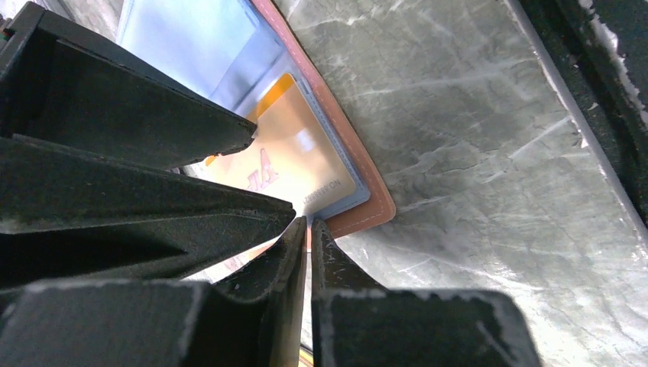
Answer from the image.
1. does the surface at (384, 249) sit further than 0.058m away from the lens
yes
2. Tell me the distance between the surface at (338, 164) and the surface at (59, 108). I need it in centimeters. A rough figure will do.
10cm
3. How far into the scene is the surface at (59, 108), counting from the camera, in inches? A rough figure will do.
4in
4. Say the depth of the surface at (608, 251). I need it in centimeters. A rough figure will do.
9cm
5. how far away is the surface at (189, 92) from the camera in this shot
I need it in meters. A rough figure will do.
0.13m
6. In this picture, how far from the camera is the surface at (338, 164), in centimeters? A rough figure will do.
13cm
